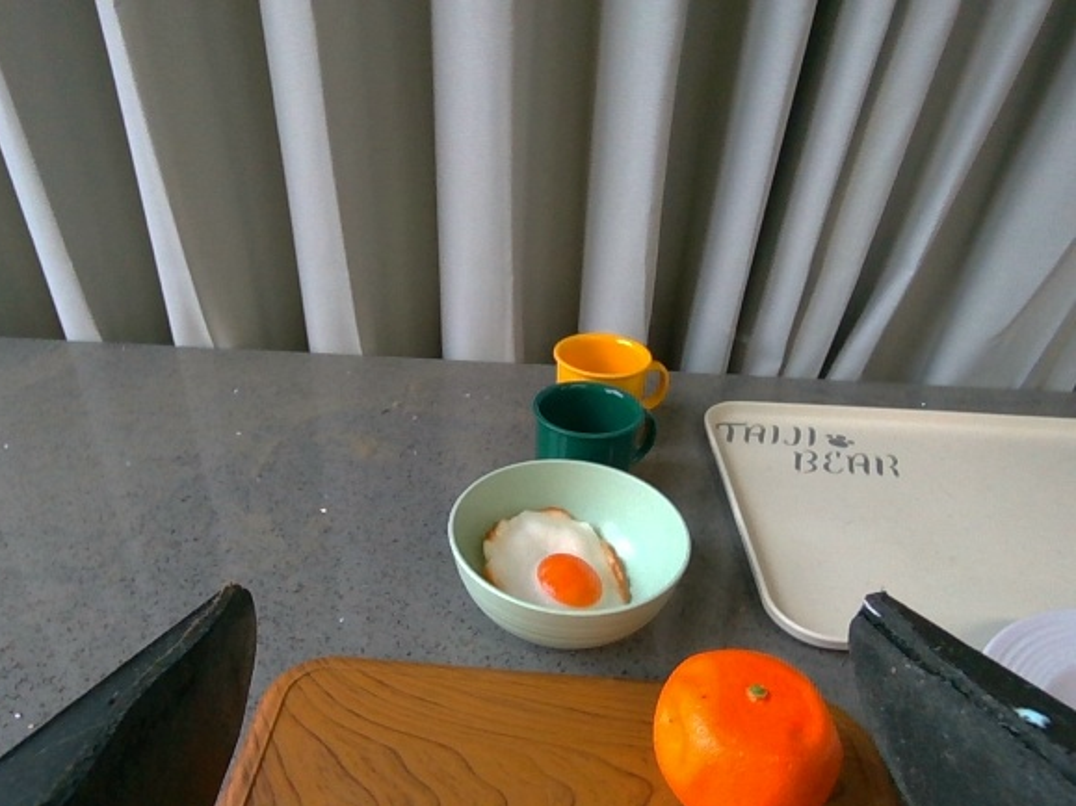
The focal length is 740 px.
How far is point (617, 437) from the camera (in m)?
0.463
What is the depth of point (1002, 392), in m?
0.652
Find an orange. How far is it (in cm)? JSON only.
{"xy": [746, 741], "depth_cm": 27.4}
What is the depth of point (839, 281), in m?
0.611
